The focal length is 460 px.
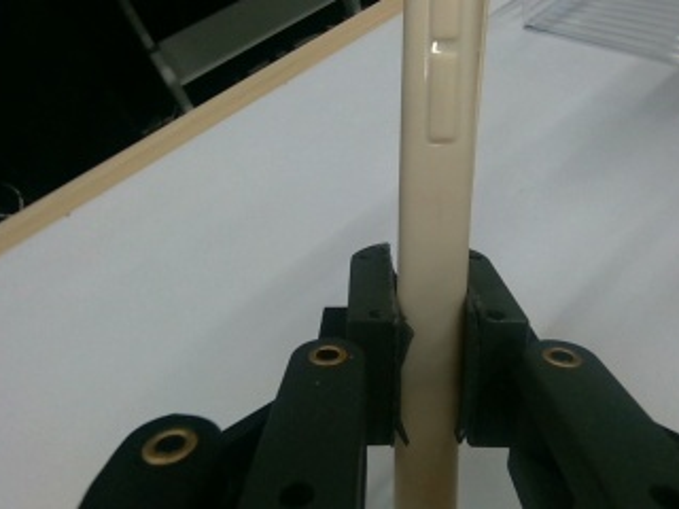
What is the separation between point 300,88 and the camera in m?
0.391

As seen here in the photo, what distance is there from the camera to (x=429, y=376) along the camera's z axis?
8.5cm

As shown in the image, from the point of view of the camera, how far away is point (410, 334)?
0.277 ft

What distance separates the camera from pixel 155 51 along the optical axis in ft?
4.966

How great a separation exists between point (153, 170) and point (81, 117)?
1.123 m

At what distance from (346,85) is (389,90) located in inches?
1.55

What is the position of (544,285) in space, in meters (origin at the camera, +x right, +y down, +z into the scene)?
(0.093, 0.014, 0.203)

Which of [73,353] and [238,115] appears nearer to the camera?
[73,353]

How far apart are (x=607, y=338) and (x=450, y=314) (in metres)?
0.132

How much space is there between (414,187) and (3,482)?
0.252 m

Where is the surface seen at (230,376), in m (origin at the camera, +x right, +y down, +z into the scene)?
(-0.051, 0.058, 0.223)

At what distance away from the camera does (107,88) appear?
4.373 ft

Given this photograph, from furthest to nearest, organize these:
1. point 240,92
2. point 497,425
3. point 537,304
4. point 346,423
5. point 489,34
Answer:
point 240,92
point 489,34
point 537,304
point 497,425
point 346,423

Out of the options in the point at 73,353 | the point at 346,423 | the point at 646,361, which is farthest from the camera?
the point at 73,353

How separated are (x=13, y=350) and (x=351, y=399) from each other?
29.2 cm

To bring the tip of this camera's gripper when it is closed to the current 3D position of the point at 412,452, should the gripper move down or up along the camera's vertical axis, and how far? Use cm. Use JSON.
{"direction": "down", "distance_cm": 3.0}

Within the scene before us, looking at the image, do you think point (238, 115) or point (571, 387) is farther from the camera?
point (238, 115)

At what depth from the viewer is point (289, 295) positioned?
24.5cm

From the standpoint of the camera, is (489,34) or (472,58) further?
(489,34)

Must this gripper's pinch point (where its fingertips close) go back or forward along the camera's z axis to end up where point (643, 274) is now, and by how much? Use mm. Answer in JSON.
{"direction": "forward", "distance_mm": 78}

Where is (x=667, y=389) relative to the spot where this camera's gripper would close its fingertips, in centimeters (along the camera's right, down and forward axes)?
(10.2, 4.2, 4.7)

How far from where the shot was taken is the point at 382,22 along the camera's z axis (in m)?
0.429

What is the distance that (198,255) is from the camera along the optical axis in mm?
289

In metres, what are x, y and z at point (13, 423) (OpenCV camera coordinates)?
(-0.165, 0.086, 0.246)

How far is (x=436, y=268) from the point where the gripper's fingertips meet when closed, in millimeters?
31

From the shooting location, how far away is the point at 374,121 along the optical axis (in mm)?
328

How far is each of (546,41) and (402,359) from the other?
1.109 feet
